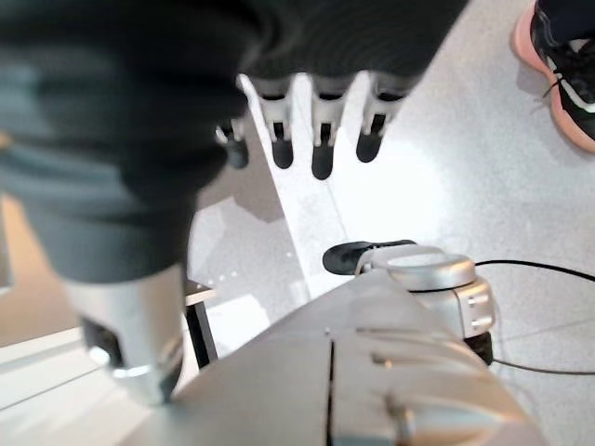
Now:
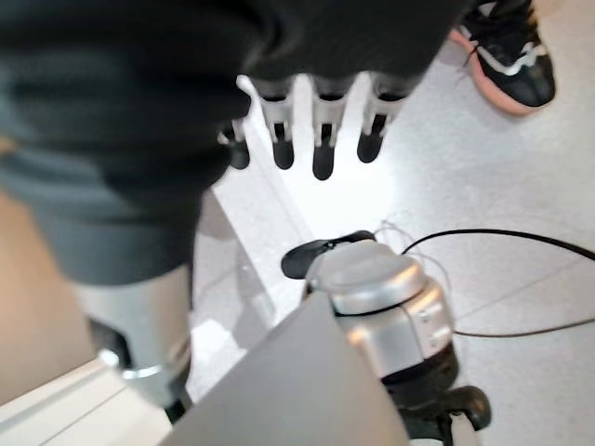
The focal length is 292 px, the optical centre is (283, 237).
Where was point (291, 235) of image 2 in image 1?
[338, 233]
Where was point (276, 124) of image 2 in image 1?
on the gripper
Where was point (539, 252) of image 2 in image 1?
[588, 293]
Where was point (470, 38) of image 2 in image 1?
[555, 70]
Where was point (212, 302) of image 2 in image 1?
[253, 279]
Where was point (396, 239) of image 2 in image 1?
hidden
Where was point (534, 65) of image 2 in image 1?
out of view
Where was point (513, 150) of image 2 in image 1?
[580, 187]
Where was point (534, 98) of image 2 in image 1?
out of view
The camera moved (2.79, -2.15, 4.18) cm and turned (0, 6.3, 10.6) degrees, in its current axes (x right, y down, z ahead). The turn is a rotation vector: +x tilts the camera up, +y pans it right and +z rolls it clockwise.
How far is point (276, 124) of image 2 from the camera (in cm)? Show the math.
Same point in image 1: it moves with the camera, so can't triangulate
Estimated depth ≈ 15.9 cm
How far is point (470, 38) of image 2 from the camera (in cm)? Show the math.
Same point in image 1: (555, 70)
Lens distortion: small
Corrected for the turn = (555, 70) rotated by (0, -6.3, -10.6) degrees = (469, 43)
Disparity in y = 43 - 38 = 5 px, too small to triangulate
Estimated depth ≈ 50.2 cm
